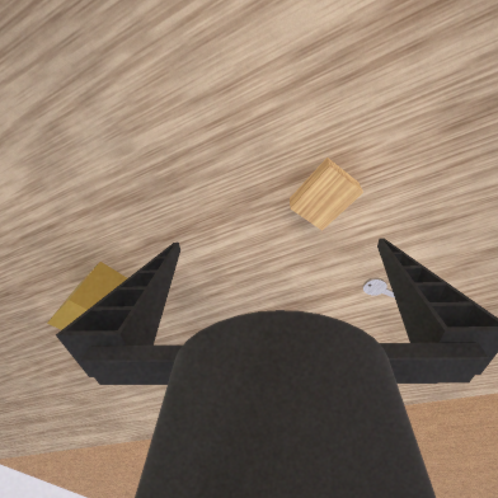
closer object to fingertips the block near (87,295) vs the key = The key.
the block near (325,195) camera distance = 22.7cm.
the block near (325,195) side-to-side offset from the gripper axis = 4.0cm to the right.
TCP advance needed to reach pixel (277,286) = 10.1cm.
